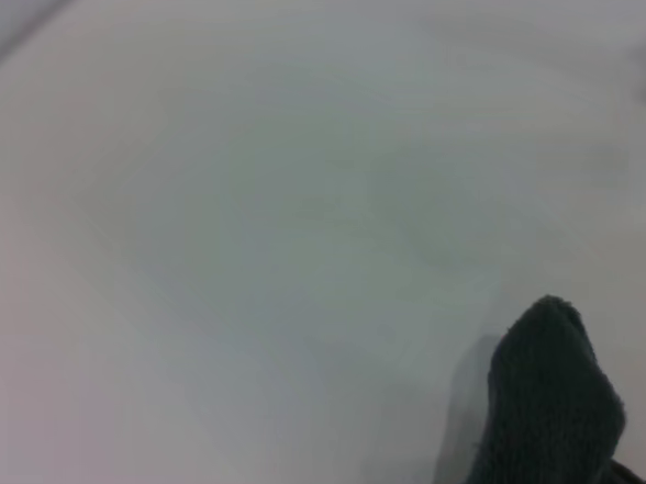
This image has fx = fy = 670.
Q: Which one's nearer, the surface at (399, 336) or the surface at (90, 157)?
A: the surface at (399, 336)
Q: Which one's nearer, the surface at (539, 88) or the surface at (382, 248)?
A: the surface at (382, 248)
Q: What's the 3D distance the surface at (264, 231) to the surface at (90, 157)?
A: 8.7 cm
Q: Can you estimate how far the surface at (399, 336) is from the surface at (580, 251)?
A: 7.8 cm
